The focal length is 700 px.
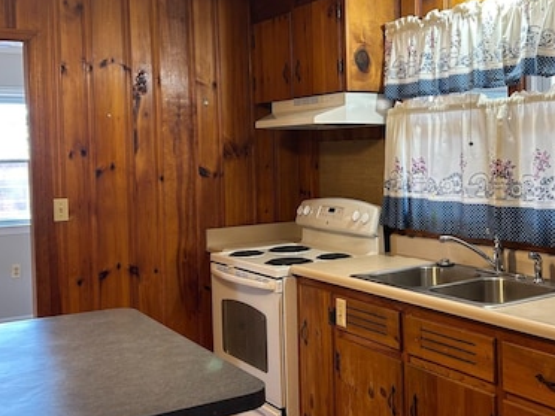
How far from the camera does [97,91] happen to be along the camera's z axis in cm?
374

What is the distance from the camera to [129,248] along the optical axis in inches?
151

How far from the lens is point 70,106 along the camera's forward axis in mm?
3676

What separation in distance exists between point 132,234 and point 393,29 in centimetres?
176

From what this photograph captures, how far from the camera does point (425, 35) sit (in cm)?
304

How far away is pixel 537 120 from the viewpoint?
254 cm

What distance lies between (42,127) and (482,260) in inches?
88.1

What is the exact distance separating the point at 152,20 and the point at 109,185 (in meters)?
0.93

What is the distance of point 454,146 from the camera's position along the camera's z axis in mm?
2969

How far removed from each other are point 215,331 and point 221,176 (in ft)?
2.85

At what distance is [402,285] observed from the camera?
2.85 meters

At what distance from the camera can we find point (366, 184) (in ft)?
12.1

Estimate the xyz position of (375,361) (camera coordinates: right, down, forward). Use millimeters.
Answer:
(376, 588, 2690)

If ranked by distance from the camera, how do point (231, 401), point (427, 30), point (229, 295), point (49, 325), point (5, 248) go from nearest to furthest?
point (231, 401)
point (49, 325)
point (427, 30)
point (229, 295)
point (5, 248)

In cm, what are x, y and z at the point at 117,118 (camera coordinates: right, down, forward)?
(-84, -48, 379)

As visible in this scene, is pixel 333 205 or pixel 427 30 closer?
pixel 427 30

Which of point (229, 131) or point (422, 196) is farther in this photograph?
point (229, 131)

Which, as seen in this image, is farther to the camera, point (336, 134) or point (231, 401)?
point (336, 134)

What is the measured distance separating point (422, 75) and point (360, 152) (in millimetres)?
733

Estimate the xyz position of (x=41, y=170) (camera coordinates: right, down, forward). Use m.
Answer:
(-1.17, -0.19, 3.62)

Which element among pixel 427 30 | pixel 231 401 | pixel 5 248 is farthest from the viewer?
pixel 5 248

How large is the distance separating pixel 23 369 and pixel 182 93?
7.94 feet

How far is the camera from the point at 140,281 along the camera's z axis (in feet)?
12.8
